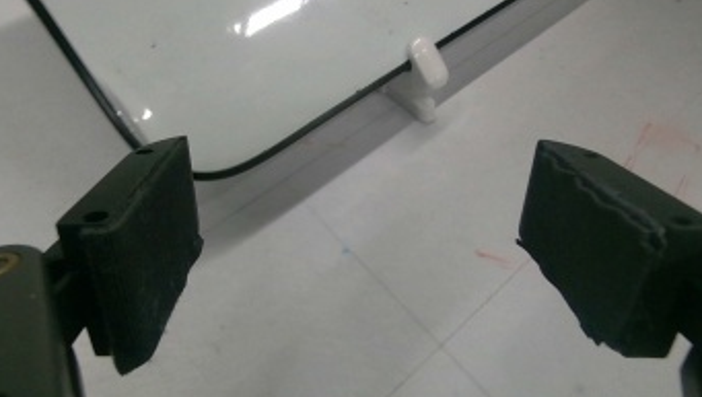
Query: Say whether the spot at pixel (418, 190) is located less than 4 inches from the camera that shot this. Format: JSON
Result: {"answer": false}
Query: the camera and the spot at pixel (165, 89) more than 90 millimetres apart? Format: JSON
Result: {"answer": true}
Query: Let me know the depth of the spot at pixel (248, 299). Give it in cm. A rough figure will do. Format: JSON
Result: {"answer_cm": 16}
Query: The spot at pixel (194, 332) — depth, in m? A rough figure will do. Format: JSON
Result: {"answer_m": 0.15}
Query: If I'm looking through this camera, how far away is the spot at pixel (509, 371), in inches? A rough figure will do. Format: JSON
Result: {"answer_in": 6}
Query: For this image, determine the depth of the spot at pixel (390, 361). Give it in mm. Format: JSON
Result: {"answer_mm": 153}
